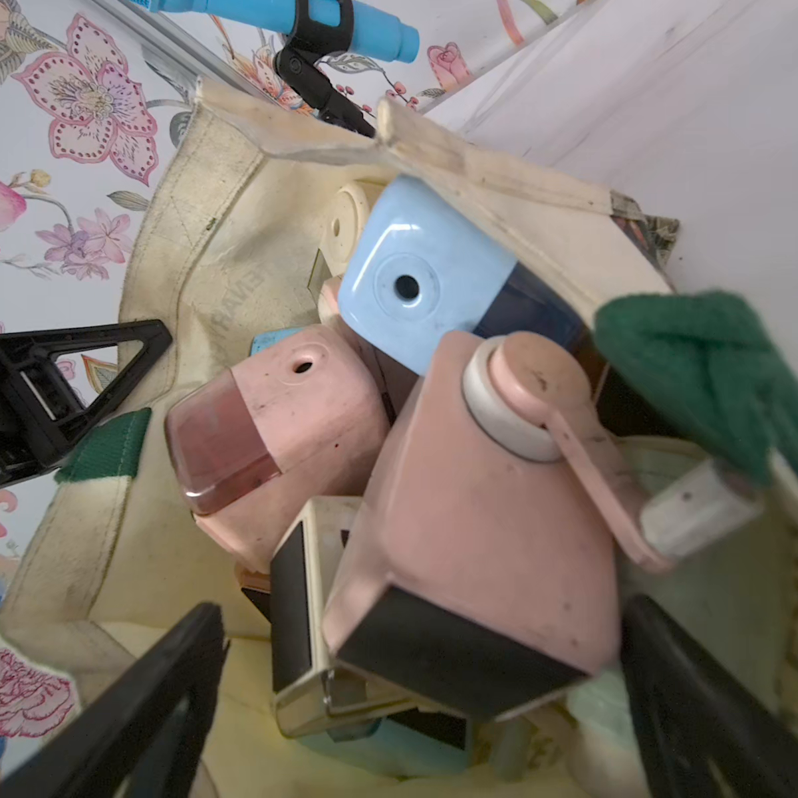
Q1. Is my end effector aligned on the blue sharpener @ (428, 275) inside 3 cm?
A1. no

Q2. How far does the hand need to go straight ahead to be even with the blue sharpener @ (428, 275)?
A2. Roughly 7.9 cm ahead of the tips.

